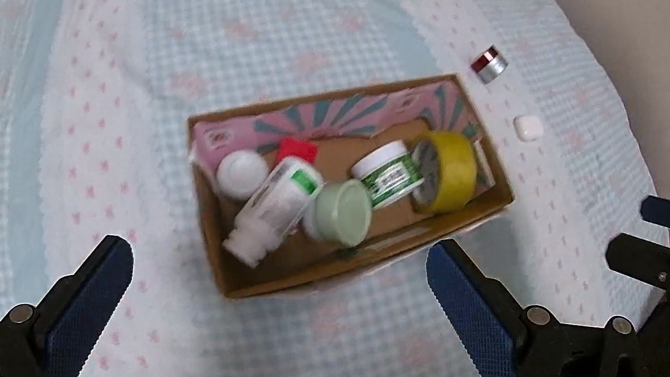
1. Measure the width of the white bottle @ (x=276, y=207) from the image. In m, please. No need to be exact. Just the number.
0.05
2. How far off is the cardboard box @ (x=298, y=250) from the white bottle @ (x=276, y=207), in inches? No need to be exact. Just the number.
4
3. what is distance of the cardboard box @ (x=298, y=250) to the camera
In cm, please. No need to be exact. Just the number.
38
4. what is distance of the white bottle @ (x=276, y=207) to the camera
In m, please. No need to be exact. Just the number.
0.31
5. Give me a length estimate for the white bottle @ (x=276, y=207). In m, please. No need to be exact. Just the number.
0.11
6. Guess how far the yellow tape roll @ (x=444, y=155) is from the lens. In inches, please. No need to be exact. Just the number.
13
